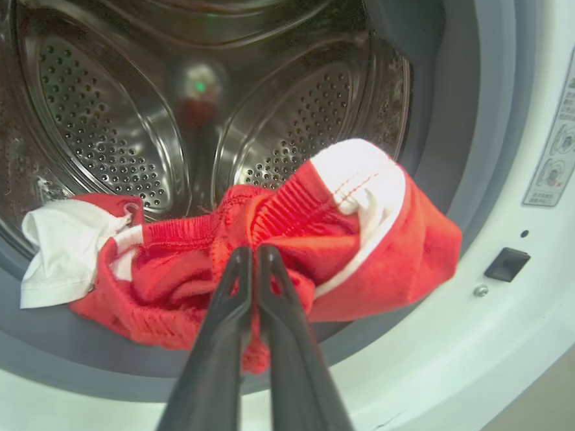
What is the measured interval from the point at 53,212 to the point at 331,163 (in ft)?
0.695

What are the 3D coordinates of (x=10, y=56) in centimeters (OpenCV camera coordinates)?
(-36.3, -21.1, 37.3)

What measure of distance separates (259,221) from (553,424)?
112.2cm

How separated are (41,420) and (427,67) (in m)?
0.331

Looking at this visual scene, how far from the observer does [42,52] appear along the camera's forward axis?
39.6 cm

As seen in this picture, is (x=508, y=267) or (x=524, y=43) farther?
(x=508, y=267)

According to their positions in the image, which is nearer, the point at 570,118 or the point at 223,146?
the point at 570,118

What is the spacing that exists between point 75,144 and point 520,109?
1.722ft

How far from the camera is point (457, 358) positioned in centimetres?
23.3

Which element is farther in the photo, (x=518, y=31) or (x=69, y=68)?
(x=69, y=68)

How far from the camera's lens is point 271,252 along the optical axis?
0.099m

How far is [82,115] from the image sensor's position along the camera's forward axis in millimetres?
438

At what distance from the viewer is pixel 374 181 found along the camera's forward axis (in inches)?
4.08

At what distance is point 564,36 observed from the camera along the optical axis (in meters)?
0.145

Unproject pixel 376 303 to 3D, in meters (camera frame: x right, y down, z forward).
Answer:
(0.032, 0.032, 0.115)

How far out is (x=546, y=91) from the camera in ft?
0.513

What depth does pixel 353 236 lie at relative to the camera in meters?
0.104
